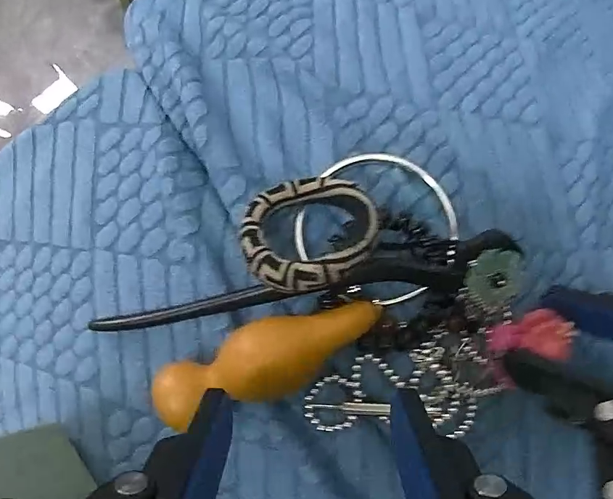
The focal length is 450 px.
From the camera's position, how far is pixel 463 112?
18.0cm

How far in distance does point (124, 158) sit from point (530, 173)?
17.4 cm

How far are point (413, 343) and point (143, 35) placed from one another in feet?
0.61

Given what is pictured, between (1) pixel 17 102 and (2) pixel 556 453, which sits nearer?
(2) pixel 556 453

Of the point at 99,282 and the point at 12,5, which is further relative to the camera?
the point at 12,5

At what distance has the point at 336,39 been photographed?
189 millimetres

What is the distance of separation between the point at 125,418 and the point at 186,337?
0.04 m

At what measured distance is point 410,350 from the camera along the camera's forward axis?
0.16 m

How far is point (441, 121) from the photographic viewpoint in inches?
7.03

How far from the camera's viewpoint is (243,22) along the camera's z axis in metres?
0.19

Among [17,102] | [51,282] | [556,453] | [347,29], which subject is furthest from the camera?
[17,102]

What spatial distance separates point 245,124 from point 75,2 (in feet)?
2.76

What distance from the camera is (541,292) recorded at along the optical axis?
6.39 inches

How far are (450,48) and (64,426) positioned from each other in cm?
24.1

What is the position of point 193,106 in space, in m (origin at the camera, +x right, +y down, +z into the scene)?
(-0.047, -0.060, 0.175)

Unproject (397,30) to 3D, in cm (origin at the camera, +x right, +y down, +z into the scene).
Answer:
(4.3, -10.5, 19.1)

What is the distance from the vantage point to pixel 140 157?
0.17m

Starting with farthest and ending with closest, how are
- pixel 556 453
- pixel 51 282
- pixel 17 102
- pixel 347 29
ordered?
pixel 17 102, pixel 347 29, pixel 51 282, pixel 556 453

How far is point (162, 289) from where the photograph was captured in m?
0.16

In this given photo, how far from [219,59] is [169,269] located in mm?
96

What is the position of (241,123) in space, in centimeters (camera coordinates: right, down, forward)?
(-2.6, -5.2, 17.6)

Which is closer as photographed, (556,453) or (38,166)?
(556,453)

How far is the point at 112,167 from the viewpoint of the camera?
0.17m
